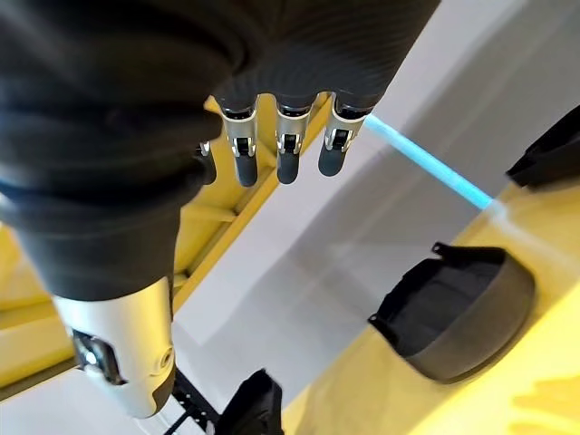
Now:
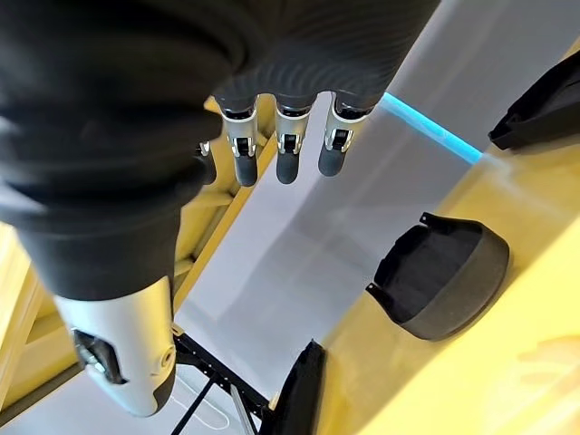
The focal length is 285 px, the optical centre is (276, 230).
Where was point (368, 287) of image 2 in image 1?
[370, 319]
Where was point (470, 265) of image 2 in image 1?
[493, 293]
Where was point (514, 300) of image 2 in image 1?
[543, 338]
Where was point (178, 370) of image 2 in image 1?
hidden
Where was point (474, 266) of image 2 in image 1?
[497, 295]
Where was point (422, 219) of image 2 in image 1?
[435, 250]
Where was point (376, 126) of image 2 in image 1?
[383, 162]
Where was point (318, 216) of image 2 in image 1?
[320, 247]
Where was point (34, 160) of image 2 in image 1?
on the gripper
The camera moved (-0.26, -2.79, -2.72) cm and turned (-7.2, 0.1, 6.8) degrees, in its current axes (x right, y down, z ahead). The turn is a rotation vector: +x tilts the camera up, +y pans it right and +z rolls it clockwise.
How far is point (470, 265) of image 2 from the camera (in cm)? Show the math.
Same point in image 1: (493, 293)
Lens distortion: small
With the camera's turn undone = (493, 293) rotated by (7.2, -0.1, -6.8) degrees = (493, 231)
Disparity in y = 231 − 265 = -34 px
Pixels from centre = 231 − 230 = 1 px
Depth = (focal length × move down − pixels from centre × move ahead) / disparity = (285 × (-2.79) − 1 × (-2.72)) / (-34) = (-795.15 − (-2.72)) / (-34) = -792.43 / (-34) = 23.3 cm
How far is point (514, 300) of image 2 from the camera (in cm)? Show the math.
Same point in image 1: (543, 338)
Lens distortion: small
With the camera's turn undone = (543, 338) rotated by (7.2, -0.1, -6.8) degrees = (542, 268)
Disparity in y = 268 − 300 = -32 px
Pixels from centre = 268 − 230 = 38 px
Depth = (focal length × move down − pixels from centre × move ahead) / disparity = (285 × (-2.79) − 38 × (-2.72)) / (-32) = (-795.15 − (-103.36)) / (-32) = -691.79 / (-32) = 21.6 cm
